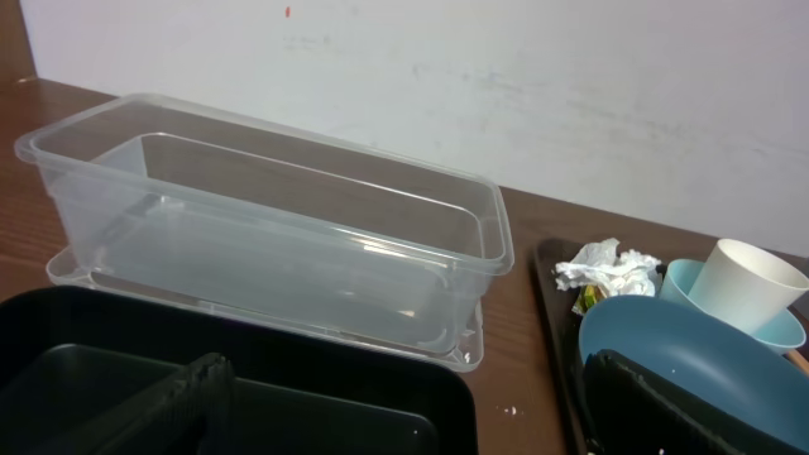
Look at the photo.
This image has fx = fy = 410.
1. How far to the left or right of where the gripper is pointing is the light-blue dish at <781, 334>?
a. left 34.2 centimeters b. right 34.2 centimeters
b. right 34.2 centimeters
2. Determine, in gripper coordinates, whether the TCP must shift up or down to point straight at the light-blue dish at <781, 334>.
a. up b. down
b. down
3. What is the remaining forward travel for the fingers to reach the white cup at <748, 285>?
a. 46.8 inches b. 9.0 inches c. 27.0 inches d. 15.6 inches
b. 9.0 inches
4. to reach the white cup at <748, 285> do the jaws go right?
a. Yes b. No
a. Yes
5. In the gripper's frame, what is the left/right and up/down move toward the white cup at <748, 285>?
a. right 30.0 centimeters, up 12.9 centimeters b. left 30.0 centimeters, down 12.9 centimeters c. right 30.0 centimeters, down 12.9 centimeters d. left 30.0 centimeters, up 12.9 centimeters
c. right 30.0 centimeters, down 12.9 centimeters
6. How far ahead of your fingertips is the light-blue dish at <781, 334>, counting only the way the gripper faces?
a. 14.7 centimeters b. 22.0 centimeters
b. 22.0 centimeters
